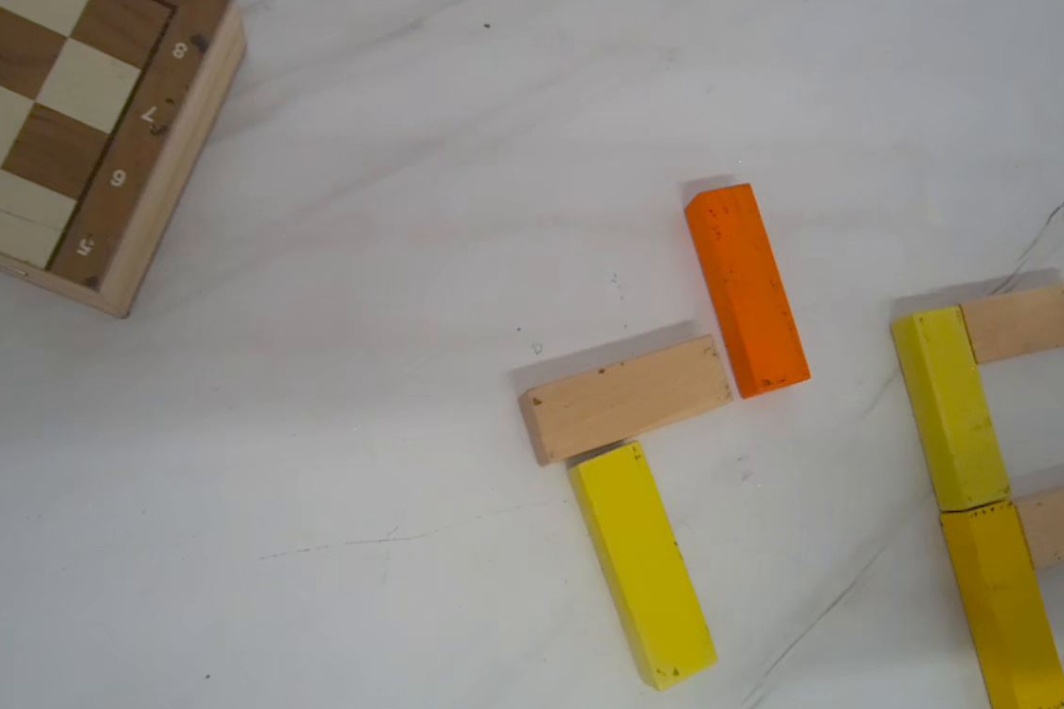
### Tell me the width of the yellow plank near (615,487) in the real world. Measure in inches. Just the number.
1.2

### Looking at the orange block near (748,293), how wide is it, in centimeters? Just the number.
3.2

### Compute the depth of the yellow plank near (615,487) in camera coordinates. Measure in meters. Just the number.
0.257

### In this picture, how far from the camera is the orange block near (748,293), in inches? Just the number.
11.2

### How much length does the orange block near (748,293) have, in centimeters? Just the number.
8.7

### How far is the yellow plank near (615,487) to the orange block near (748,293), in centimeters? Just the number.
10.5

